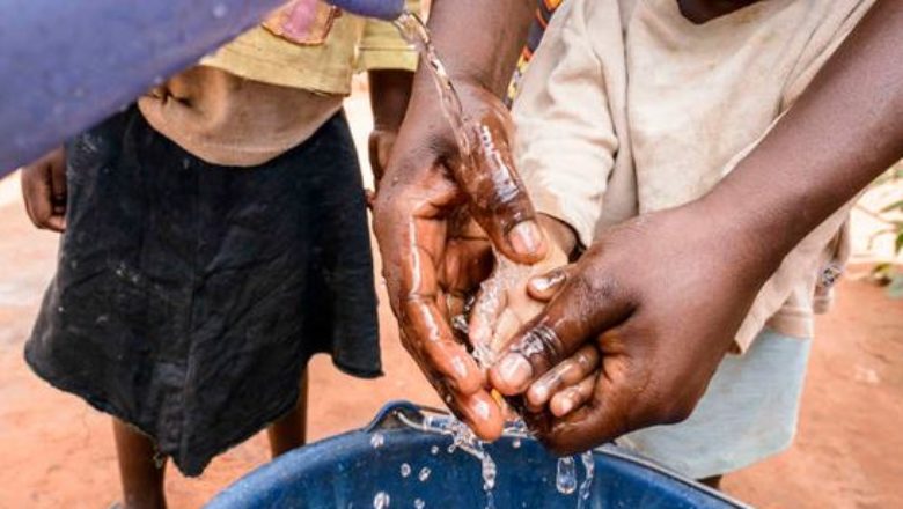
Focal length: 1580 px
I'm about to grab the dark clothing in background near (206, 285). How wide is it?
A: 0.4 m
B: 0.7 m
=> A
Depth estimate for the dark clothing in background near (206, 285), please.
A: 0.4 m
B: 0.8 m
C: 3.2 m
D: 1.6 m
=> D
